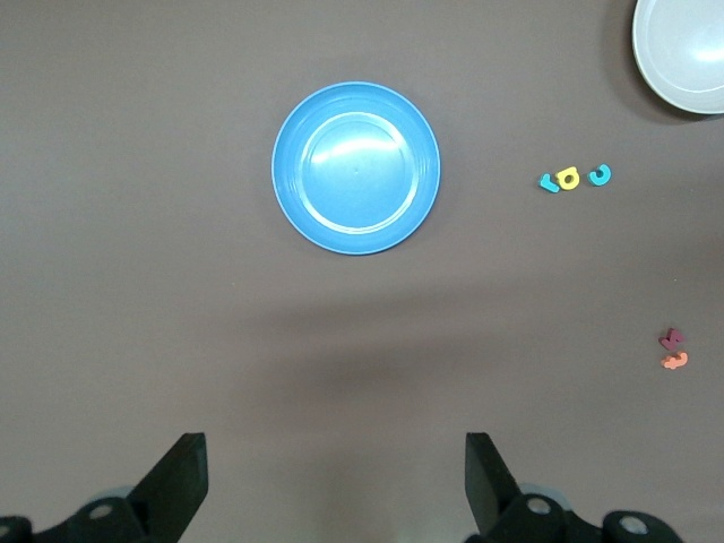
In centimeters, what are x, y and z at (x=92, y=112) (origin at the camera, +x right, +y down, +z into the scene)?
(-33.2, -19.9, 52.7)

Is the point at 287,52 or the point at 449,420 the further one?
the point at 449,420

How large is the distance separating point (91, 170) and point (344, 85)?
13.01 inches

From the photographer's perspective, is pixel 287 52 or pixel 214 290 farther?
pixel 214 290

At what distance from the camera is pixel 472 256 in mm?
554

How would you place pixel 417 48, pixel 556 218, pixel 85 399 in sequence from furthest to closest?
pixel 85 399, pixel 556 218, pixel 417 48

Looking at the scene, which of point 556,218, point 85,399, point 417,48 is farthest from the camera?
point 85,399

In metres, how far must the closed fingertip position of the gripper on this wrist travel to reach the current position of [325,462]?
0.48

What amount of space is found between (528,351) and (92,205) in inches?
23.22

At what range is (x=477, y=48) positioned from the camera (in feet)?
1.68

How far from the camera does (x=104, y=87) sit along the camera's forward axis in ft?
1.71

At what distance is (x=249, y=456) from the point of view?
1.980 feet

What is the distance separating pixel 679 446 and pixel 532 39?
570 mm

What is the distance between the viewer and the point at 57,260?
55.9 cm

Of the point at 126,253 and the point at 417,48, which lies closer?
the point at 417,48

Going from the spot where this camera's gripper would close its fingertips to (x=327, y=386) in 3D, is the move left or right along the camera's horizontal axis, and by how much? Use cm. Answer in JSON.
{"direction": "left", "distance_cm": 4.0}

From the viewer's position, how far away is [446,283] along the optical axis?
561 millimetres

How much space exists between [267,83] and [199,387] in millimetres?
400

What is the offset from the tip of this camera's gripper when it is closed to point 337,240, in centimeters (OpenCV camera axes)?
(-2.4, -10.7, 37.6)

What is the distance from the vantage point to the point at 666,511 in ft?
2.01

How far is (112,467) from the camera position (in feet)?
2.00

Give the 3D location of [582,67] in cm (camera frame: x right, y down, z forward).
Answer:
(25.7, -24.8, 51.5)

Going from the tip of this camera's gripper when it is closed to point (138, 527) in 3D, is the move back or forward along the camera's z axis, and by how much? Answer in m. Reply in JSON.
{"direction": "back", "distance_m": 0.066}

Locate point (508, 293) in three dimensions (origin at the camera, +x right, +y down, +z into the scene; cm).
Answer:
(18.4, 2.2, 56.3)

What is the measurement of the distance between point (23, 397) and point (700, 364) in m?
0.91

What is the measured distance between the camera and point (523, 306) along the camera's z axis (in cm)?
56.5

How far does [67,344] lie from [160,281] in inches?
6.20
